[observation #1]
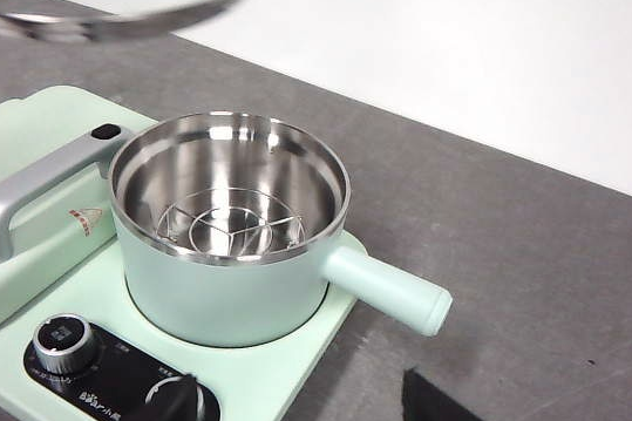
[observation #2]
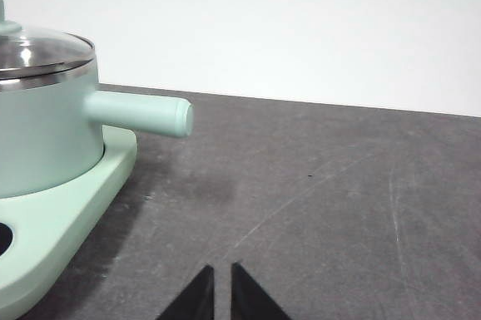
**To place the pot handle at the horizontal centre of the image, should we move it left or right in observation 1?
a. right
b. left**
b

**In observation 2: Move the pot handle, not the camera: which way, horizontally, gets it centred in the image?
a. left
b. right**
b

